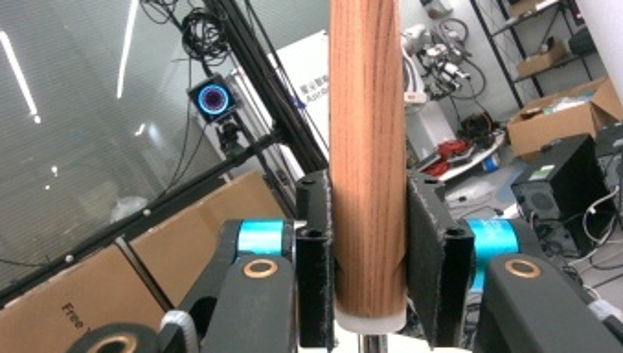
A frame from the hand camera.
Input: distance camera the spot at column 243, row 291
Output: about 6.2 centimeters
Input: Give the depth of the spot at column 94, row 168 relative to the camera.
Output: about 255.2 centimeters
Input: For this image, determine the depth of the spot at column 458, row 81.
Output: about 287.2 centimeters
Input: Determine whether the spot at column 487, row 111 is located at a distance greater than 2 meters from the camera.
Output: yes
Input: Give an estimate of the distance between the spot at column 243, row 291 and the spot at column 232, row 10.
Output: about 156.3 centimeters
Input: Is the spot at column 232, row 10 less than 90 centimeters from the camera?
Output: no
